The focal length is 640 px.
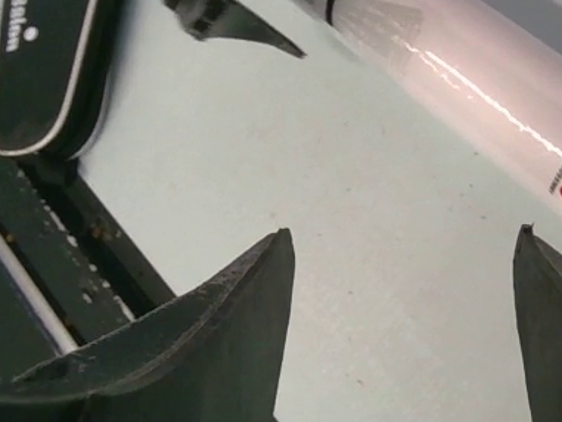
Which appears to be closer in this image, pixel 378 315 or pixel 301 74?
pixel 378 315

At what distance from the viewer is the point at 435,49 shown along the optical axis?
0.287m

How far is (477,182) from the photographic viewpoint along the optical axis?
0.352m

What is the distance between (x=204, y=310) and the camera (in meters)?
0.102

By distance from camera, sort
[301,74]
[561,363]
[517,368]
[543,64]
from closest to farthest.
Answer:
[561,363] → [543,64] → [517,368] → [301,74]

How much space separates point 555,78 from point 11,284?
17.10 inches

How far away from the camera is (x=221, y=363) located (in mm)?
95

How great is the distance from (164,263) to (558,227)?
0.870ft

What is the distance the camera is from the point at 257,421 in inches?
4.68

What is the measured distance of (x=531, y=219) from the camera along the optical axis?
1.093ft

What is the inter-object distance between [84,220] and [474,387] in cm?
32.2

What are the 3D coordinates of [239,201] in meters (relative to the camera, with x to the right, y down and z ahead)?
(-0.025, -0.007, 0.437)

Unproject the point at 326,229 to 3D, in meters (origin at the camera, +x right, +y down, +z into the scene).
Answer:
(0.030, 0.011, 0.400)

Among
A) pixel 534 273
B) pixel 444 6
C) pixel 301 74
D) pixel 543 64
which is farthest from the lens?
pixel 301 74

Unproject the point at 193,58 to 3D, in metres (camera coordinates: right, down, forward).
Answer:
(-0.060, -0.111, 0.475)

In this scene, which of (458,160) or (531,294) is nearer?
(531,294)

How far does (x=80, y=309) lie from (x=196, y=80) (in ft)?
0.604

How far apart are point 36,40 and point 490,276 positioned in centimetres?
38.8

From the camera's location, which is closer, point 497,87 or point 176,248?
point 497,87

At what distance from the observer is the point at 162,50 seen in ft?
1.615

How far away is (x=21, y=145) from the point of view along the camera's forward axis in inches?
20.17

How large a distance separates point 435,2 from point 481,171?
0.350 ft

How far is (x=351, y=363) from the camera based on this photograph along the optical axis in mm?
379
